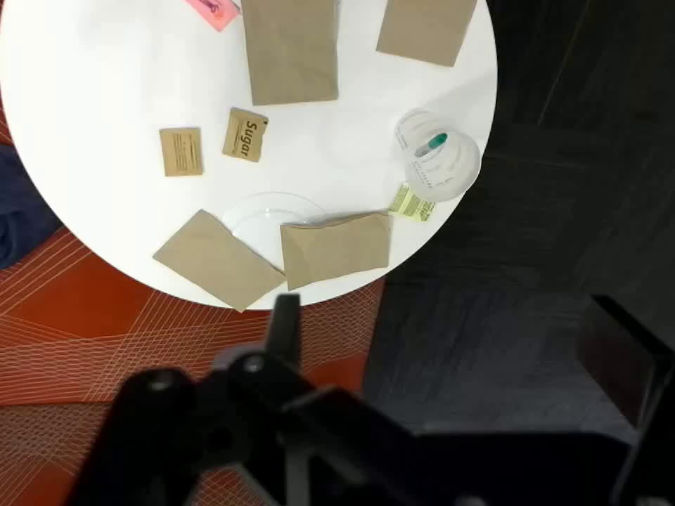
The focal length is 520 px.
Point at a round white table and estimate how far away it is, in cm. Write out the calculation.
Position in the image: (112, 105)
Edges: (20, 155), (482, 155)
Span in the image = 482 - 20 = 462 px
True span ≈ 56.6 cm
Depth = focal length · true span / span in the image = 520 · 56.6 / 462 = 63.7 cm
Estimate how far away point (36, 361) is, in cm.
114.3
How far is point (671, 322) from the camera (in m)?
2.15
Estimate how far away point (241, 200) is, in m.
0.71
